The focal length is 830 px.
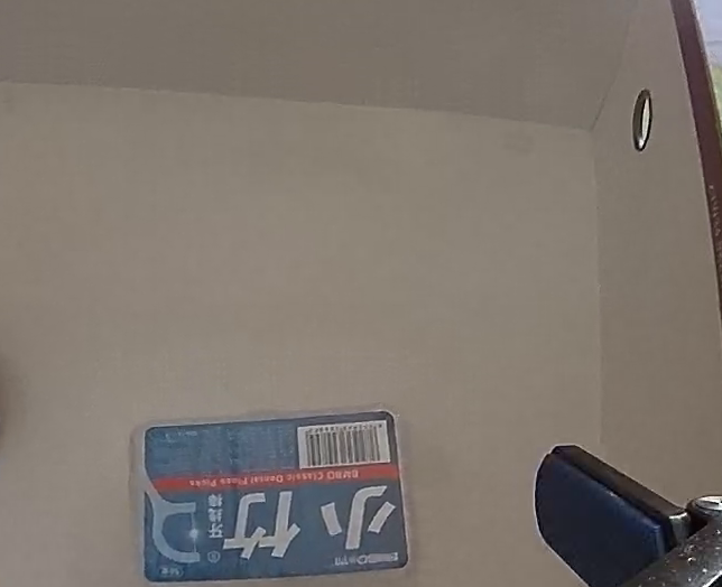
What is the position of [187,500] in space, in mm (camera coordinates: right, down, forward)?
(-47, 58, 222)

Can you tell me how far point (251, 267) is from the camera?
0.28 meters

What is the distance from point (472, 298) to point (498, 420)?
0.04 meters

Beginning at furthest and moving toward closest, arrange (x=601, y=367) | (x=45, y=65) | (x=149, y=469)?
(x=45, y=65) → (x=601, y=367) → (x=149, y=469)

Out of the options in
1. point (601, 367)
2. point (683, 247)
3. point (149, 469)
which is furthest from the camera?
point (601, 367)

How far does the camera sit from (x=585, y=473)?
0.11 meters

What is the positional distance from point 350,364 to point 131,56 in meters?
0.14

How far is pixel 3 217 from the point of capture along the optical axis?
28.8cm

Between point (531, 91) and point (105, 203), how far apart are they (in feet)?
0.54

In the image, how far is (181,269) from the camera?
0.28 meters

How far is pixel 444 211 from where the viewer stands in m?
0.30

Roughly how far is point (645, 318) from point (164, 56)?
7.82 inches

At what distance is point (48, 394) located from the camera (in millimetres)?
248

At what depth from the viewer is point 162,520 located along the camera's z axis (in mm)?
219

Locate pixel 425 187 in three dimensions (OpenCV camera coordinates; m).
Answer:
(0.024, -0.038, 0.300)

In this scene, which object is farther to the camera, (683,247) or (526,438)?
(526,438)

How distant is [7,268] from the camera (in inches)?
10.88

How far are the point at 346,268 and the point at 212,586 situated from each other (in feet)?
0.39

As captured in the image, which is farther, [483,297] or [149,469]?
[483,297]

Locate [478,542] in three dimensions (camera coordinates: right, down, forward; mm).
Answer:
(36, 74, 238)

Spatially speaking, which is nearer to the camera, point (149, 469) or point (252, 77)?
point (149, 469)

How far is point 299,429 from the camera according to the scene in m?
0.23
